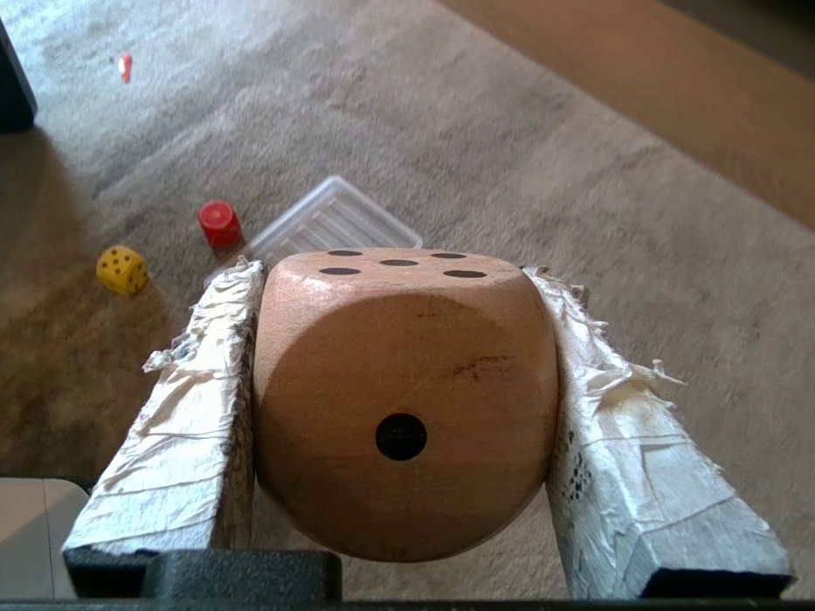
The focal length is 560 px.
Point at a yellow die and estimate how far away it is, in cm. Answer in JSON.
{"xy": [122, 271], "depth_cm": 77.2}
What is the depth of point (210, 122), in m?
0.959
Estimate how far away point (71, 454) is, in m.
0.720
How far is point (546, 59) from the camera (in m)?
1.029
